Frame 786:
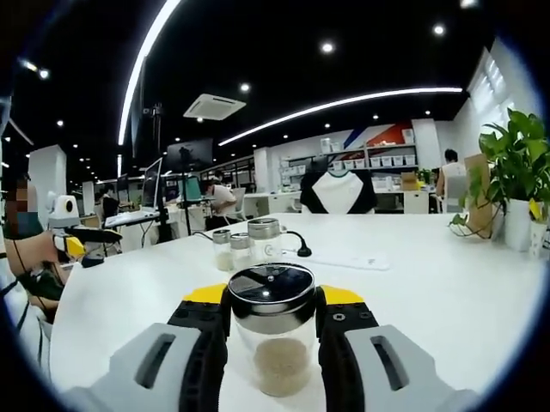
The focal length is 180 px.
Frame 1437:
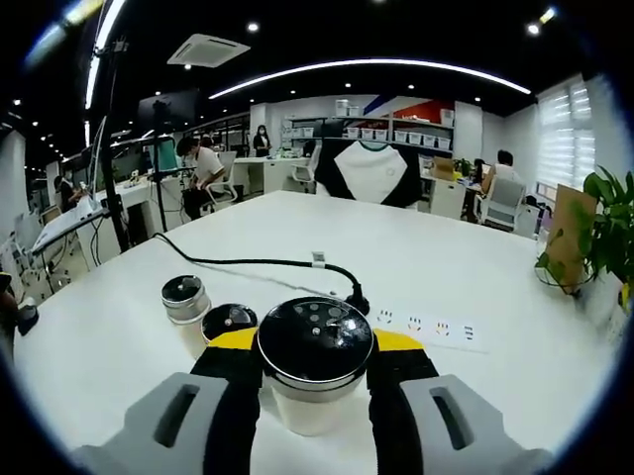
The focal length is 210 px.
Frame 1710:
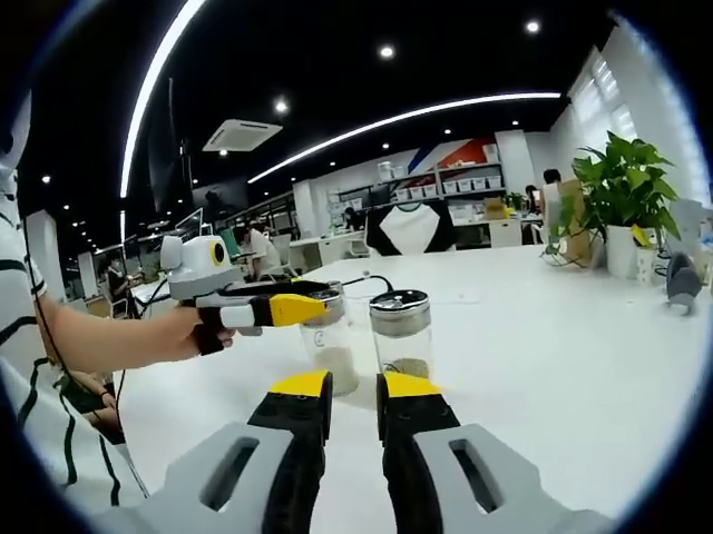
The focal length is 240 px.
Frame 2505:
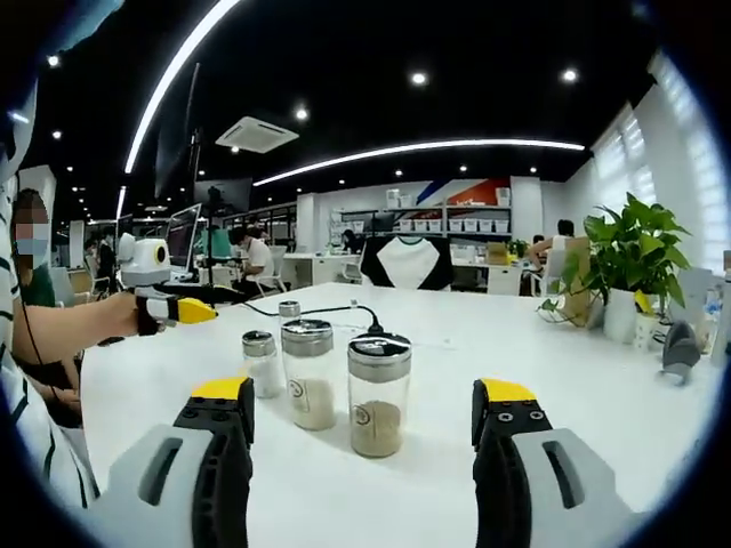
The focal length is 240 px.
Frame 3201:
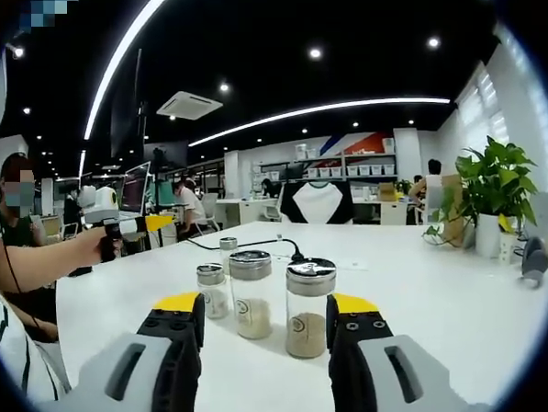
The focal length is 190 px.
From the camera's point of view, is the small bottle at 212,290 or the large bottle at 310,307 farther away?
The small bottle lies farther out.

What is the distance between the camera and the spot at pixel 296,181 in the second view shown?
It's 3.356 meters away.

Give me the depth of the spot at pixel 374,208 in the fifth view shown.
It's 3.076 meters away.

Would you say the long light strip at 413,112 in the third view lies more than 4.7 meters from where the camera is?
no

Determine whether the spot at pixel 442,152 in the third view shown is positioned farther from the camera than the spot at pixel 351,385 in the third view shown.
yes

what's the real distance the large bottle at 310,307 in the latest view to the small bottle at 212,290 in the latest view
The distance is about 0.162 meters.

